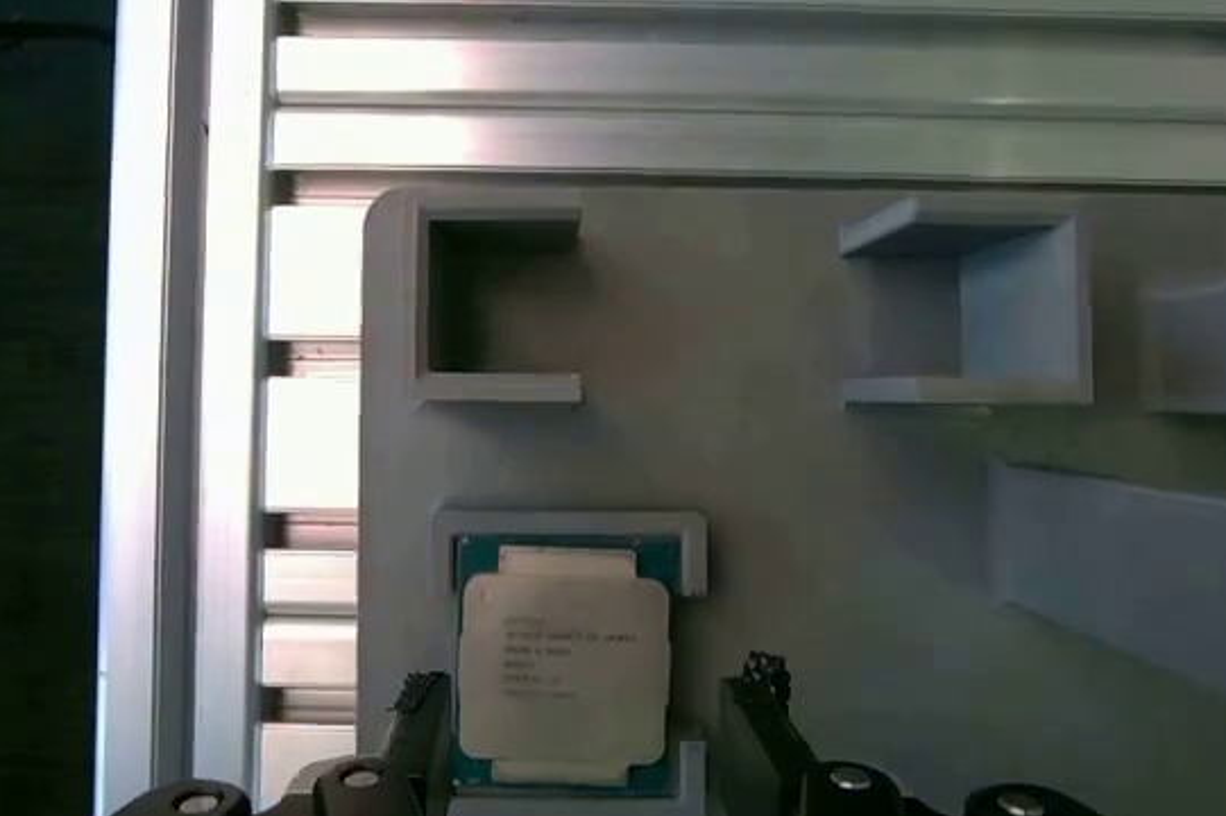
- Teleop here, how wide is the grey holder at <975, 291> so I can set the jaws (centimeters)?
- 4.9 centimeters.
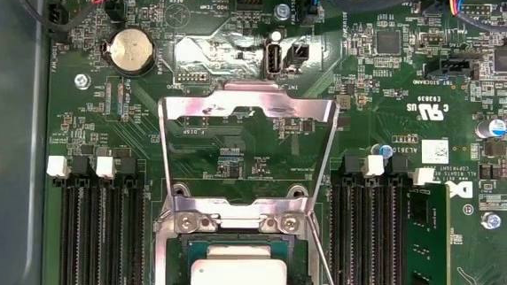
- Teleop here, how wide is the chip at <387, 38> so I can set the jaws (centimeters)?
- 1.1 centimeters.
